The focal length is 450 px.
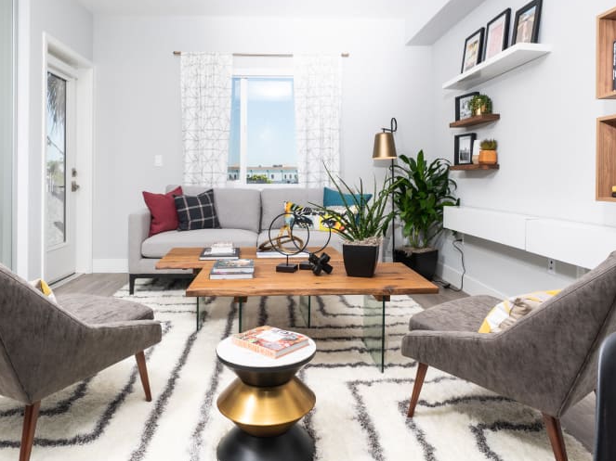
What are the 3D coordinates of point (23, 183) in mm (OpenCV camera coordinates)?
(-2107, -353, 3303)

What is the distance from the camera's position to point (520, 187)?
3122mm

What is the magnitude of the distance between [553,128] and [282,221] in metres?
2.35

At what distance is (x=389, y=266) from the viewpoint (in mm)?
2623

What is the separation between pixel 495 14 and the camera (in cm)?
337

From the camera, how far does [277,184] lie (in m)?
4.78

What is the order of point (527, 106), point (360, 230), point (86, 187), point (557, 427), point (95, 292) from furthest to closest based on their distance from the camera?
point (86, 187) → point (95, 292) → point (527, 106) → point (360, 230) → point (557, 427)

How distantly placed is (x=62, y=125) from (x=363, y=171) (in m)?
3.01

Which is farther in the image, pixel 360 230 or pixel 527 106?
pixel 527 106

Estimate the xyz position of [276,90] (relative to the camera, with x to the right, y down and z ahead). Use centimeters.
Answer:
(-34, -148, 472)

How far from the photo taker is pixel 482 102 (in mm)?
3468

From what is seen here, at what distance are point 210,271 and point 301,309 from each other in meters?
0.94

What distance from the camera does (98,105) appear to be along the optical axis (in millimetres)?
4521

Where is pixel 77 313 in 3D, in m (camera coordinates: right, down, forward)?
(-0.94, 0.34, 1.84)

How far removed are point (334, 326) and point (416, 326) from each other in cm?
100

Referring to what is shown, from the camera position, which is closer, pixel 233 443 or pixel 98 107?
pixel 233 443

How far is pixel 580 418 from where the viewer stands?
185cm

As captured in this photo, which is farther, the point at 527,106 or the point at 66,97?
the point at 66,97

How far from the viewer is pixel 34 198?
343 centimetres

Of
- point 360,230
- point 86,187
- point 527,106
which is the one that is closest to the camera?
point 360,230

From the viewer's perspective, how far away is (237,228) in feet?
14.1

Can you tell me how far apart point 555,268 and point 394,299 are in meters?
1.10

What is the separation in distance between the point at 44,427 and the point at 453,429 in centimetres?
150
